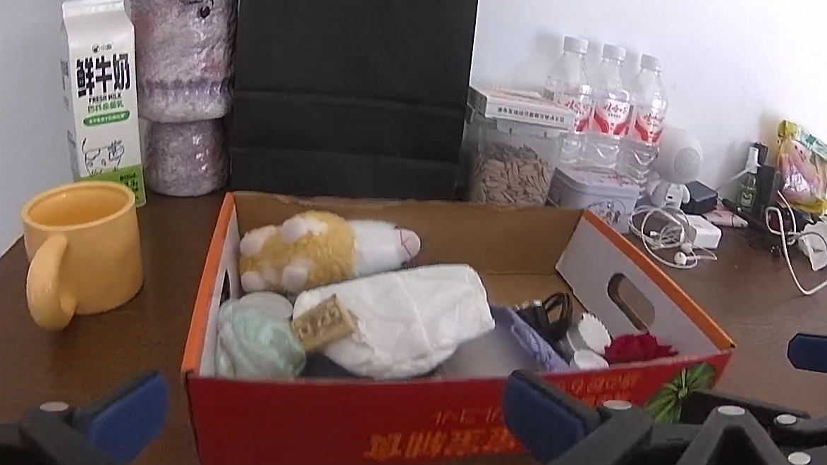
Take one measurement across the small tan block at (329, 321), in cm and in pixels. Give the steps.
Physical span ≈ 3.1 cm
Edge pixels: (299, 339), (348, 311)
Apparent span = √((348 - 299)² + (339 - 311)²) = 56 px
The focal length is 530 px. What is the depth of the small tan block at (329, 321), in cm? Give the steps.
Distance from the camera = focal length × physical span / apparent span = 530 × 3.1 / 56 = 29.3 cm
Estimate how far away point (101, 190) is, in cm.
41.9
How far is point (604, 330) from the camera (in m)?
0.360
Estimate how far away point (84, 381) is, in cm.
31.2
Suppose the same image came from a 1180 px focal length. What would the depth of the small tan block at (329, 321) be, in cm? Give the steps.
Distance from the camera = focal length × physical span / apparent span = 1180 × 3.1 / 56 = 65.3 cm
